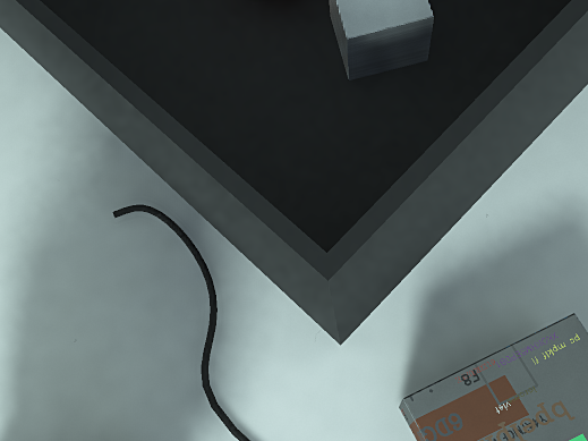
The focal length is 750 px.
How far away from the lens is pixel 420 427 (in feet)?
1.34

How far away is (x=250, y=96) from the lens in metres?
0.54

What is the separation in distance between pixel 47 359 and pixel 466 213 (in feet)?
0.96

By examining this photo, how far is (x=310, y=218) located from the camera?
19.95 inches

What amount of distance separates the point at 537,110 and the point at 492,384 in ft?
0.50

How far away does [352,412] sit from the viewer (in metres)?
0.47

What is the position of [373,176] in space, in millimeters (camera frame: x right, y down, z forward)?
(52, -30, 512)

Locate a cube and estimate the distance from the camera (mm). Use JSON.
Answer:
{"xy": [380, 14], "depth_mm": 487}

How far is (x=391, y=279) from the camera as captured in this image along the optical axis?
45.3 cm

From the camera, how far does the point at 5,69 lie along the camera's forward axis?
0.57m

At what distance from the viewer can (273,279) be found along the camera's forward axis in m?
0.48

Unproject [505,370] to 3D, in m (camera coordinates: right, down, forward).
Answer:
(0.110, 0.079, 0.413)

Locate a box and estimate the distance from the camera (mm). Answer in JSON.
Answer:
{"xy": [522, 410], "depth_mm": 406}

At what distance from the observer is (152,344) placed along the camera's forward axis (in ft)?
1.61
